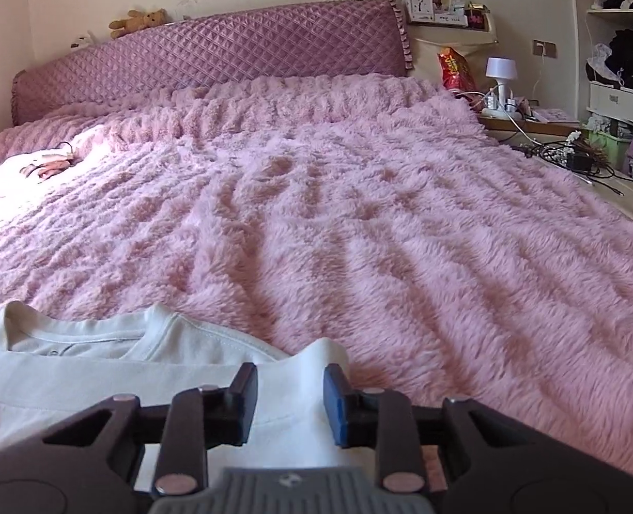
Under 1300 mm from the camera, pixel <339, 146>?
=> Yep
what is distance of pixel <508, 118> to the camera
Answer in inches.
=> About 40.5 in.
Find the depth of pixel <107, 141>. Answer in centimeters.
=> Looks like 124.8 cm.
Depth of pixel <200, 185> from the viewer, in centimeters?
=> Maybe 66.5 cm.
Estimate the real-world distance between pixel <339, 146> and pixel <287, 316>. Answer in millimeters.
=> 636 mm
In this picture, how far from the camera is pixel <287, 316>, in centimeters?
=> Around 27.6 cm.
